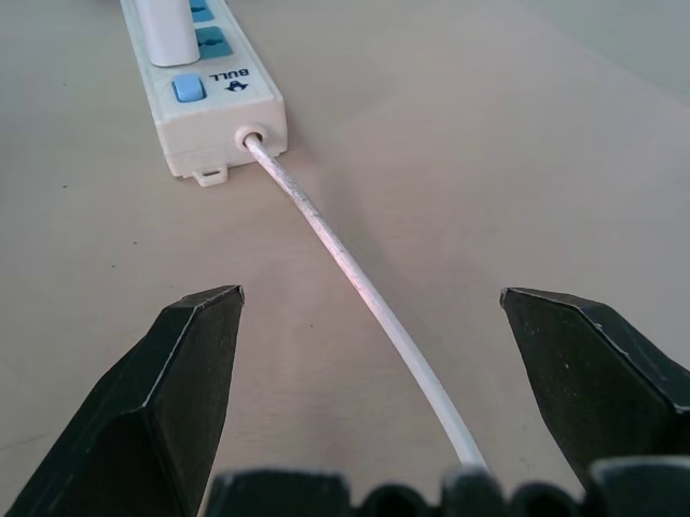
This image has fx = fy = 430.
### nearer the camera? pixel (120, 367) or pixel (206, 165)
Pixel (120, 367)

### What is the depth value of pixel (571, 310) in centimeters? Don't use digits.
Eight centimetres

### Need to know if pixel (181, 500) is further from the camera than pixel (315, 303).
No

### What's the camera-distance offset of pixel (252, 89) beyond pixel (176, 500) in centimeters? Don't use digits.
Thirteen centimetres

### Give me the direct distance from pixel (252, 89) to pixel (571, 310). (in centimeters) Don't use digits.
Seventeen centimetres

